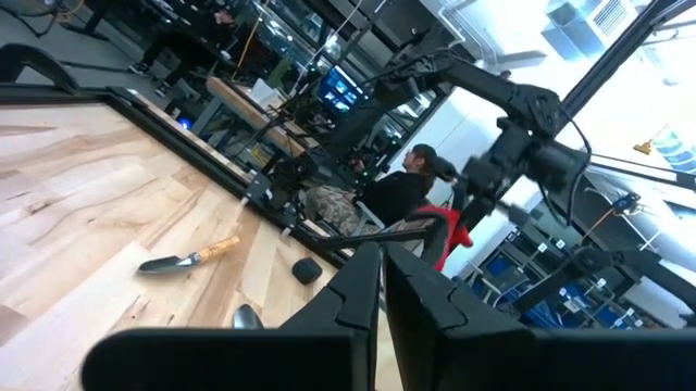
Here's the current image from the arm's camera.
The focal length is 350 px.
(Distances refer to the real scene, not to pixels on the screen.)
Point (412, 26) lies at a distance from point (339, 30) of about 30.8 inches.
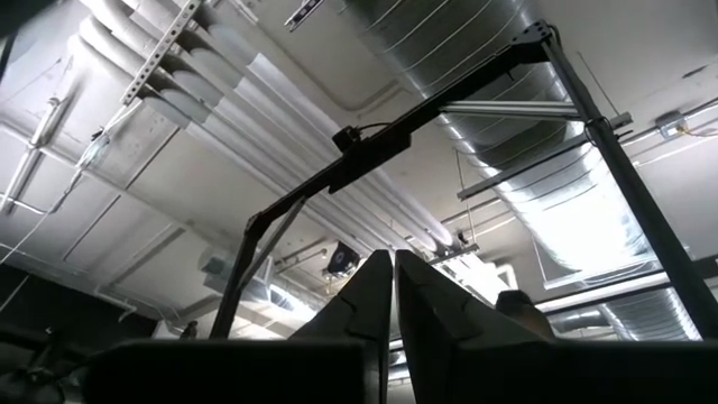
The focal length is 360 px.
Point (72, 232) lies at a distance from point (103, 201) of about 23.7 inches.
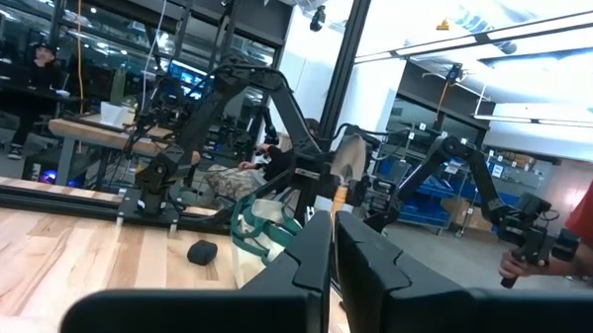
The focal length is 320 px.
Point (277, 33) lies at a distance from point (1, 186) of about 143.0 inches.
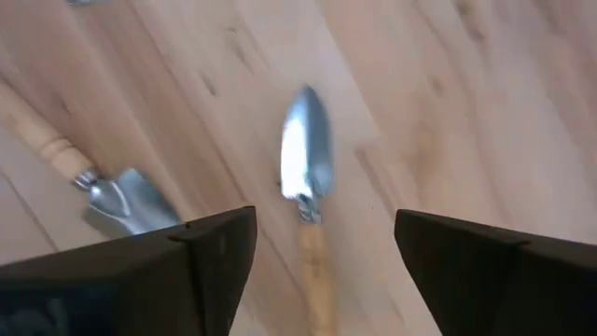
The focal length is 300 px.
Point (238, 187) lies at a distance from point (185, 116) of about 2.1 inches.
